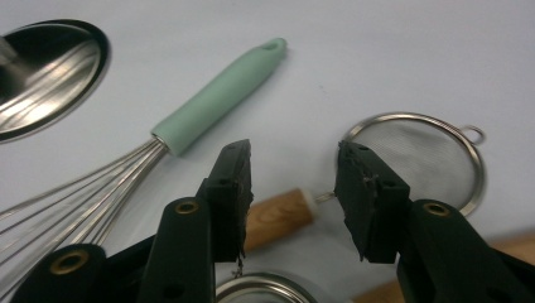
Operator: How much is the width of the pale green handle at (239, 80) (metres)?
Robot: Approximately 0.023m
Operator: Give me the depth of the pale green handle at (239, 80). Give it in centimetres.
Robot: Approximately 19.5cm
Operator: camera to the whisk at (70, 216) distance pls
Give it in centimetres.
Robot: Approximately 17.1cm
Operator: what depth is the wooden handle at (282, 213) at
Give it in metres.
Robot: Approximately 0.133m
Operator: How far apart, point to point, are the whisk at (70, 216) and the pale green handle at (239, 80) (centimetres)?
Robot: Approximately 14.0cm
